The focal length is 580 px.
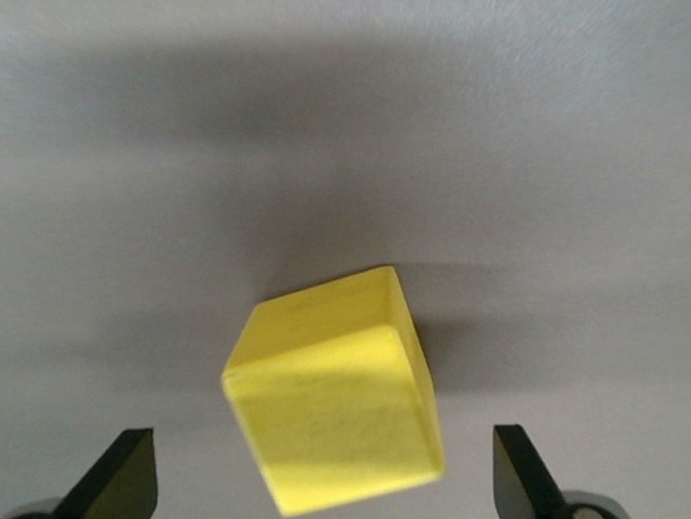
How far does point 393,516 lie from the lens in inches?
9.21

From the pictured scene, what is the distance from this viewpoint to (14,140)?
0.189 m

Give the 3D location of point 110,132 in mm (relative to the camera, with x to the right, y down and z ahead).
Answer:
(-76, -41, 186)

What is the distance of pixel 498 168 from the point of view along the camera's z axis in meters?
0.183

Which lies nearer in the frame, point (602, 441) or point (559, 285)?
point (559, 285)

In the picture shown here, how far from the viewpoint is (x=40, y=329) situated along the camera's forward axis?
0.213 metres

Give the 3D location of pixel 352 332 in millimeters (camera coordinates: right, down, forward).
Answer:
(2, 19, 154)

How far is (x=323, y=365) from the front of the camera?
6.00 inches

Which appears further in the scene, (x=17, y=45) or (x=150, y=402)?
(x=150, y=402)

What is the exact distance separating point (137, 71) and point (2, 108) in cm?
4.7

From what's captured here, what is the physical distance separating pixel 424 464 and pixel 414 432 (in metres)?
0.011

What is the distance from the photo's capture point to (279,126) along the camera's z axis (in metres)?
0.182

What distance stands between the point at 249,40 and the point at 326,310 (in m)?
0.086

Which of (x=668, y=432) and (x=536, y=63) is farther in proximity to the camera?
(x=668, y=432)

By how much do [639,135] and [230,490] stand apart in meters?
0.199

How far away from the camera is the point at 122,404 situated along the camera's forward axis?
22.3 cm

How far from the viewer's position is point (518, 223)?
189 millimetres

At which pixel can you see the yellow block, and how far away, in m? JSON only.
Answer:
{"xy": [337, 411], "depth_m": 0.156}
